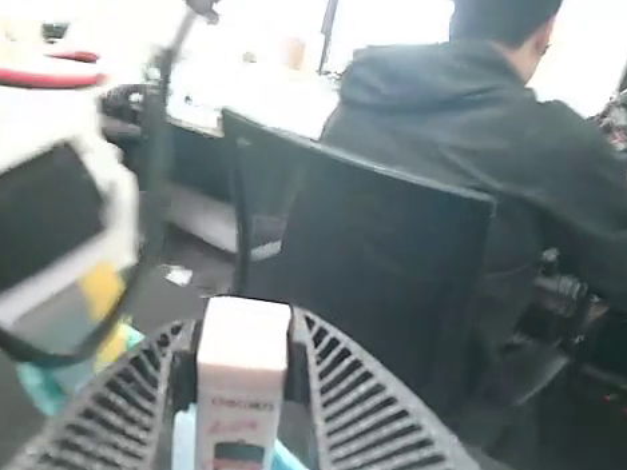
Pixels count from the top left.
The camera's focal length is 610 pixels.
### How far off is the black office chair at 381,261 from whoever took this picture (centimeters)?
I'd estimate 75.7cm.

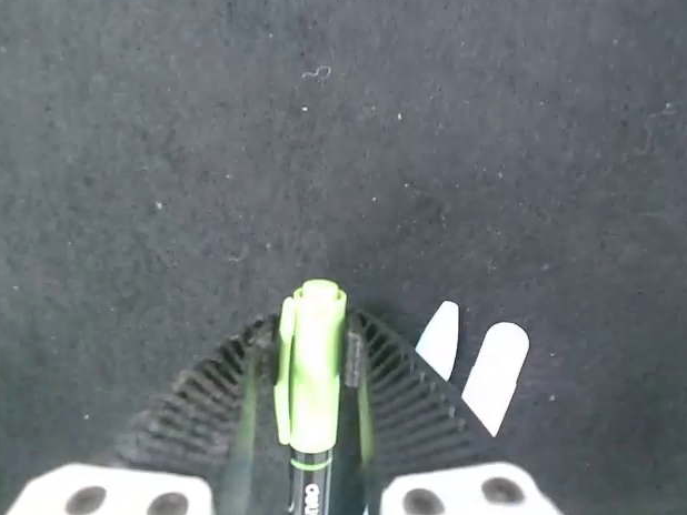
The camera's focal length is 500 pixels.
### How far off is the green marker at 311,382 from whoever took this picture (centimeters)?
I'd estimate 12.4cm.

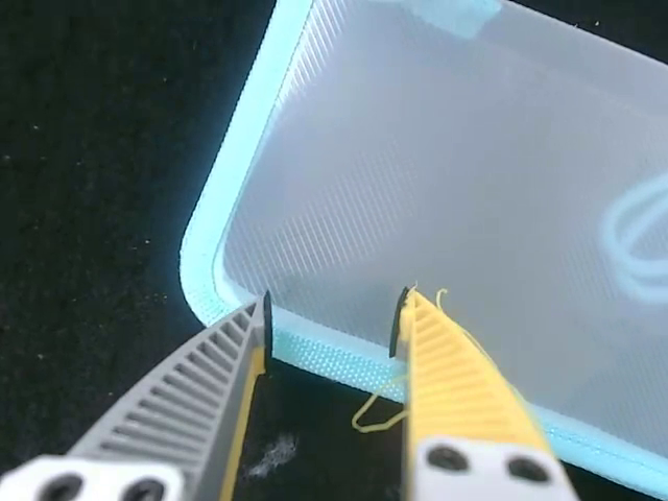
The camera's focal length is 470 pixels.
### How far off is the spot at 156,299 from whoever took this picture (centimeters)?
I'd estimate 15.0cm.

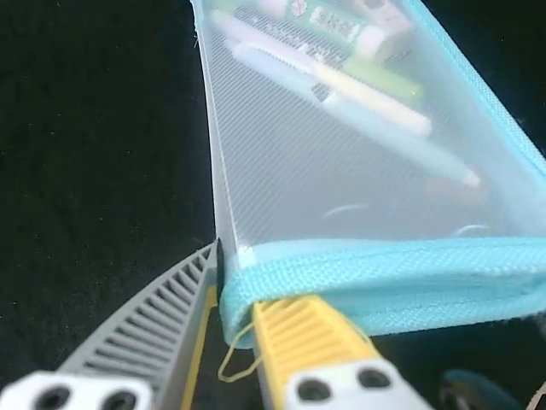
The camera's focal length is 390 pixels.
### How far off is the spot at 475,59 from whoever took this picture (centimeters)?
I'd estimate 26.0cm.

